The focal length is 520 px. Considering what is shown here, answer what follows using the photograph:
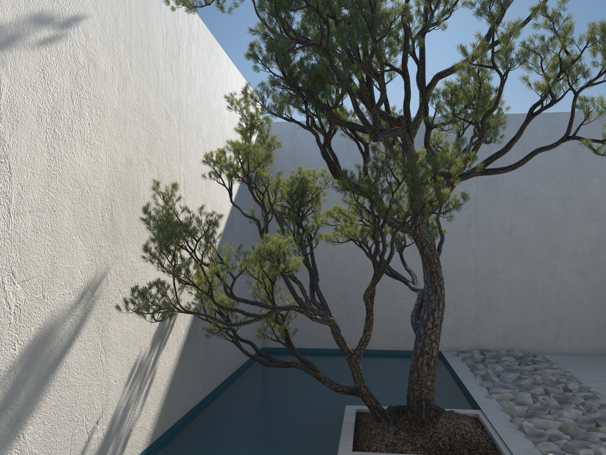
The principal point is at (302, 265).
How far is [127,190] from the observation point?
288 cm

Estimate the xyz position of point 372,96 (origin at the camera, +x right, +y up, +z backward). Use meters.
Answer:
(0.39, 0.94, -2.93)

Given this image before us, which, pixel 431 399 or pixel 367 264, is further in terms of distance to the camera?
pixel 367 264

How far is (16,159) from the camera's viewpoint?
6.49ft

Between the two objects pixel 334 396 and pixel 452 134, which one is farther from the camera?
pixel 452 134

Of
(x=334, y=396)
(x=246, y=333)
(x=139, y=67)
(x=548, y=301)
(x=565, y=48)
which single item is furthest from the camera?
(x=548, y=301)

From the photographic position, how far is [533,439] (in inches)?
128

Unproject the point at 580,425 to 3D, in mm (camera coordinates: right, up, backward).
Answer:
(1829, -1055, -3453)

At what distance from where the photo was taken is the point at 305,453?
125 inches

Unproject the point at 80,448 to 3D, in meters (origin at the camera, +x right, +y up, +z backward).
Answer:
(-1.03, -0.84, -2.42)

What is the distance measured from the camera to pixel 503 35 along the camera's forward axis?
2.11m

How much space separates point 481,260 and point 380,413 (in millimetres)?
3318

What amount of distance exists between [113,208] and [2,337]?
3.29 feet

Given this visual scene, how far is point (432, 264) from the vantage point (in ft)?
11.0

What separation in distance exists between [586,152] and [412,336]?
2.86 meters

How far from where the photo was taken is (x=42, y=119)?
7.00 feet

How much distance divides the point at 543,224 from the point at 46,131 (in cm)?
541

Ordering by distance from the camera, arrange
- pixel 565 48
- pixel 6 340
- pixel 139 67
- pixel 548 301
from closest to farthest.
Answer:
pixel 6 340, pixel 565 48, pixel 139 67, pixel 548 301

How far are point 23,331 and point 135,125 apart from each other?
1426mm

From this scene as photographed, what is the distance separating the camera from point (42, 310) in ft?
7.02

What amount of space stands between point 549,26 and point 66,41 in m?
2.14

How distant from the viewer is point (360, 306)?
6291mm

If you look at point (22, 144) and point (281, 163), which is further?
point (281, 163)
